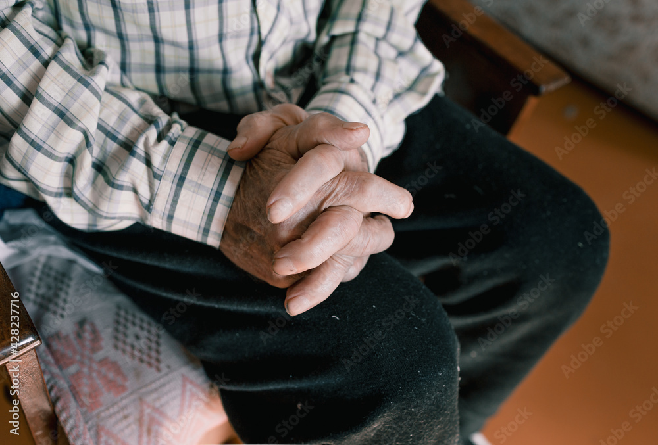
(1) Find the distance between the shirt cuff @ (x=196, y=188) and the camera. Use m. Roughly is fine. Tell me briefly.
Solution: It's 0.48m away.
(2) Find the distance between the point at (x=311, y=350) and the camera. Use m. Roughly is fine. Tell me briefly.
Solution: It's 0.48m away.
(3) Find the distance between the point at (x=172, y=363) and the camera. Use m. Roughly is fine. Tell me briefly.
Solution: It's 0.52m away.
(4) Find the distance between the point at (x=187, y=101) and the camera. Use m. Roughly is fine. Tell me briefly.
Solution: It's 0.58m away.
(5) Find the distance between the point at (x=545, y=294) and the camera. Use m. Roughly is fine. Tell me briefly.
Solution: It's 0.59m away.
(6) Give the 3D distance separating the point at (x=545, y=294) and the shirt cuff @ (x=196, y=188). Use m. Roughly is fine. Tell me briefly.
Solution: That's roughly 0.40m.
